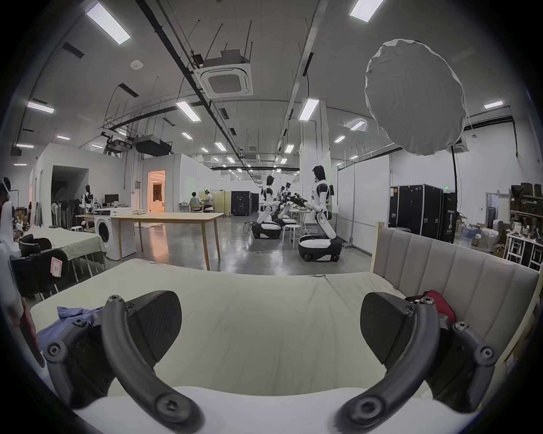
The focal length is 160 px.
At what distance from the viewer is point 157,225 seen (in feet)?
17.098

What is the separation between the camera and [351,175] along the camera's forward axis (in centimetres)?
315.1

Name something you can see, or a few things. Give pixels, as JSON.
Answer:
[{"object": "red bag", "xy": [437, 302]}, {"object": "shirt", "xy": [71, 316]}]

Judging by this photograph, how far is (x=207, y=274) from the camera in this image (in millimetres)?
1002

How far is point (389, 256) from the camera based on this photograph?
841 mm

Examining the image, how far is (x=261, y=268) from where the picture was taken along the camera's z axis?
7.451 ft

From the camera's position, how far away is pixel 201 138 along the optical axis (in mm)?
7481

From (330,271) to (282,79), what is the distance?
18.475 feet

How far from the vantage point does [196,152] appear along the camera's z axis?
7.694 m

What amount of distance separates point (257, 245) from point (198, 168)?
20.401 ft

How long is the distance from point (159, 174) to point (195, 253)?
5880 mm

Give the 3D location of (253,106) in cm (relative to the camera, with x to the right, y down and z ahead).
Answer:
(-75.7, -473.7, 578.1)

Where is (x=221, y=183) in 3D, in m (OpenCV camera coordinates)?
(-2.573, -1.747, 7.944)

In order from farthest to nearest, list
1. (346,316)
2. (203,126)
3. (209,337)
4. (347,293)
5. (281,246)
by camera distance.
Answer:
1. (203,126)
2. (281,246)
3. (347,293)
4. (346,316)
5. (209,337)

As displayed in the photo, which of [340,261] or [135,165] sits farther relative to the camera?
[135,165]

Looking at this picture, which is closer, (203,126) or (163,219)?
(163,219)

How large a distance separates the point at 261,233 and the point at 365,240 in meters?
2.321

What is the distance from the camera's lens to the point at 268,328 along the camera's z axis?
0.544m
